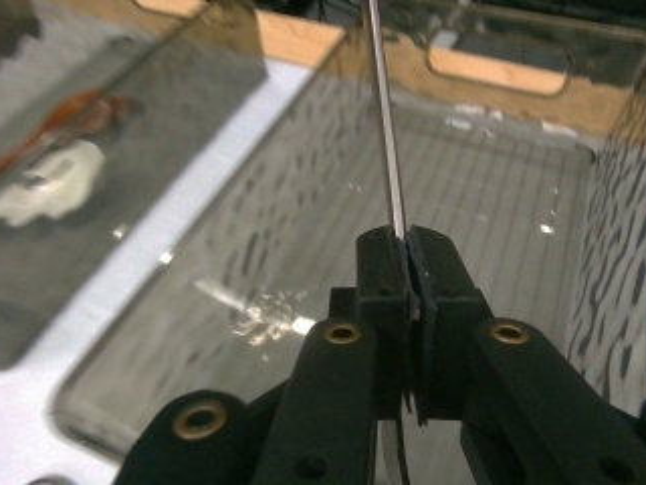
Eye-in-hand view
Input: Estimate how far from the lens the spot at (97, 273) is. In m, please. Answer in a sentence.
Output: It's about 0.245 meters away.
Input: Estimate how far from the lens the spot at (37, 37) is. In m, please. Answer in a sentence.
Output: It's about 0.329 meters away.
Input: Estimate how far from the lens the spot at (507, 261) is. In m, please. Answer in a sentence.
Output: It's about 0.224 meters away.
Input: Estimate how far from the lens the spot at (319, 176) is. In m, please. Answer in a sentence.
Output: It's about 0.252 meters away.
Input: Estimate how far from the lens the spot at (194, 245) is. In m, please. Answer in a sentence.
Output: It's about 0.162 meters away.
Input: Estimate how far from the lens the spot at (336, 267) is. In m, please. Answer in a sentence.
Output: It's about 0.231 meters away.
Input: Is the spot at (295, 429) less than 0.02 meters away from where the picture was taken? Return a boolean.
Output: false
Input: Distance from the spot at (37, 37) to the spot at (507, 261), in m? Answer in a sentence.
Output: I get 0.356 meters.
